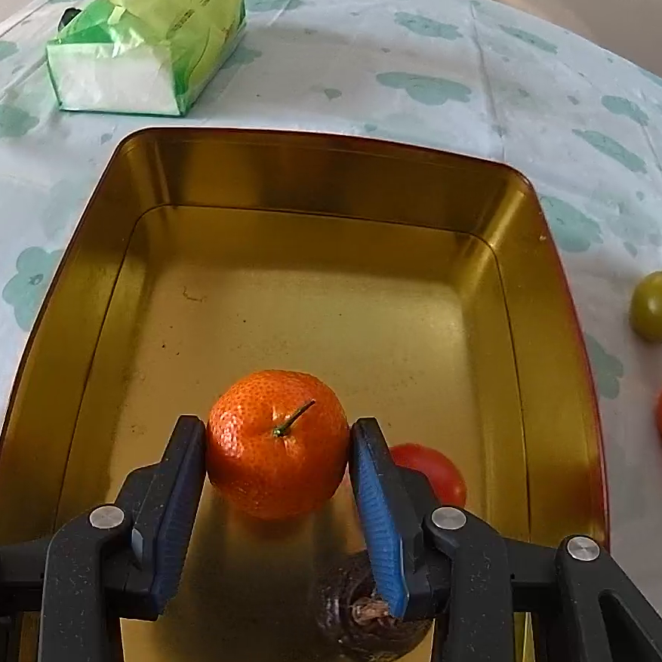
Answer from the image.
Input: Camera's view: is rightward or leftward the way to push the red tomato at 451,483 so it ends up touching the bigger tangerine at 279,429?
Output: Leftward
Input: Which should a helper touch first if told to work through the objects from left to right in this photo, the red tomato at 451,483 or the bigger tangerine at 279,429?
Output: The bigger tangerine
